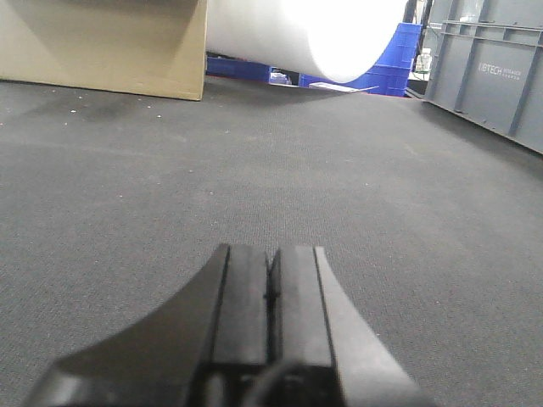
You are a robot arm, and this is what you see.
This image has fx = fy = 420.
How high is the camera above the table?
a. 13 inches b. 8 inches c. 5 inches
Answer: b. 8 inches
